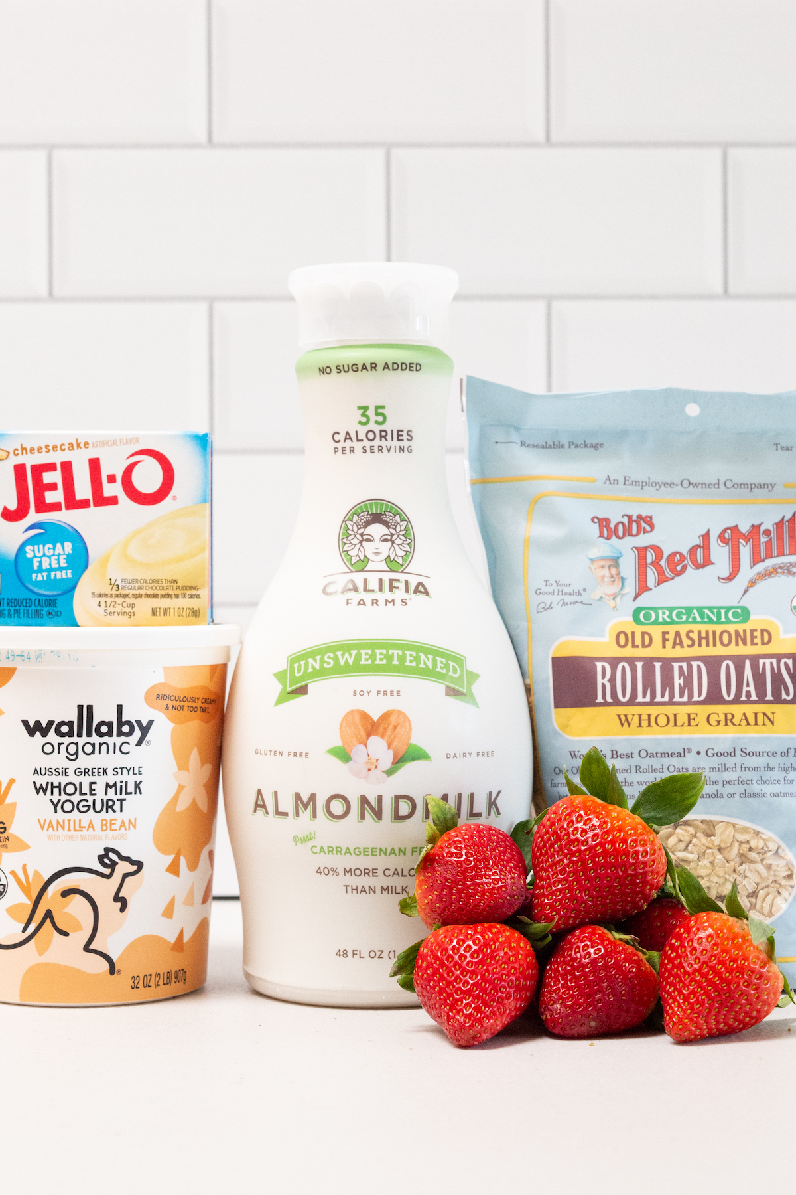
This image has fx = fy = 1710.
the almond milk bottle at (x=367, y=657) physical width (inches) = 3.6
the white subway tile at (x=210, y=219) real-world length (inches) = 6.1
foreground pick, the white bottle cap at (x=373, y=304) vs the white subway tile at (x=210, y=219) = white bottle cap
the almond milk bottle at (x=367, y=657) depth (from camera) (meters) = 0.577
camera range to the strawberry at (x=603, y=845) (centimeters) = 53.5
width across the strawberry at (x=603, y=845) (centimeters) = 4.2
